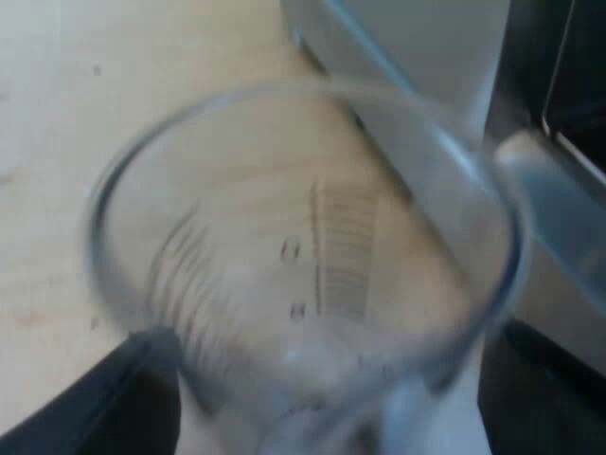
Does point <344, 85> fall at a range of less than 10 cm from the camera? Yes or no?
no
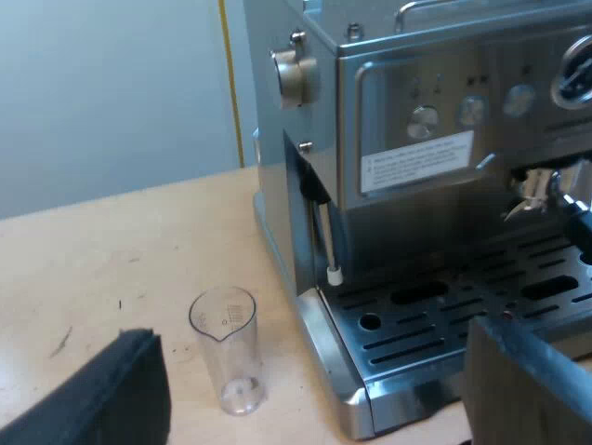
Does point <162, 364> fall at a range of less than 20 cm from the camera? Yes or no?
yes
